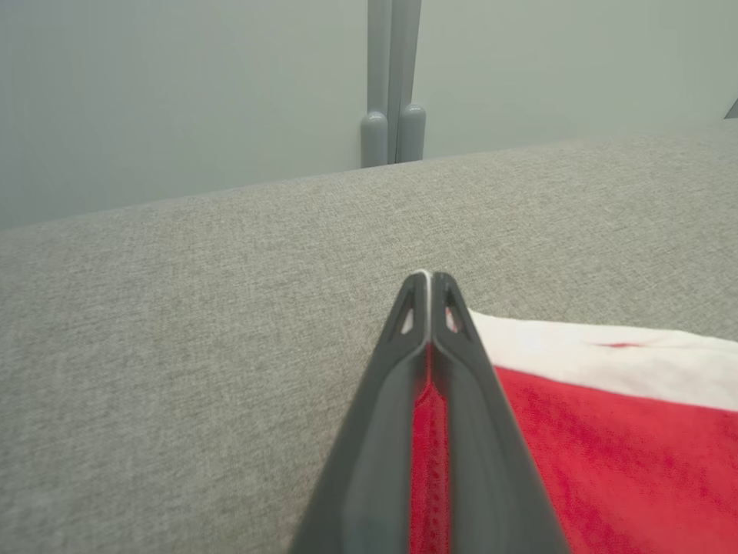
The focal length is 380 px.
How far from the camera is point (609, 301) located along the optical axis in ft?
0.45

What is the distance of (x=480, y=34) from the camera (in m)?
0.46

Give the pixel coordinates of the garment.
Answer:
(693, 446)

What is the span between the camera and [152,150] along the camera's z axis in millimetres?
424

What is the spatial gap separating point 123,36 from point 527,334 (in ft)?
1.37

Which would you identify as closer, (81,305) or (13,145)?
(81,305)

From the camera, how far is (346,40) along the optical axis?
0.41m

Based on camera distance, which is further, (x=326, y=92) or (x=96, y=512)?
(x=326, y=92)

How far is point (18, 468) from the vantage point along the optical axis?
10.3 centimetres

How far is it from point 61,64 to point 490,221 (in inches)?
15.79

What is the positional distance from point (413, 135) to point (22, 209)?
0.45 m

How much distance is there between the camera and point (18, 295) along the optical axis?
0.14 metres

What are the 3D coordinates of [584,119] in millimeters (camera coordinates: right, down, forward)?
(400, -294, 640)

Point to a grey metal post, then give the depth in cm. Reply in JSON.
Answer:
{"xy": [397, 77], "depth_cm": 46.2}

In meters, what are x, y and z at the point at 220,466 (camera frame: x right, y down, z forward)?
(-0.038, 0.049, 0.103)

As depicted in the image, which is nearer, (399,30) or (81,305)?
(81,305)

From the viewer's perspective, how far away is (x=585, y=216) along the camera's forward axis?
16.9cm

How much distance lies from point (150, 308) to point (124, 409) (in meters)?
0.04

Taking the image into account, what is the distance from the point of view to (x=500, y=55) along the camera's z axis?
49.0 cm
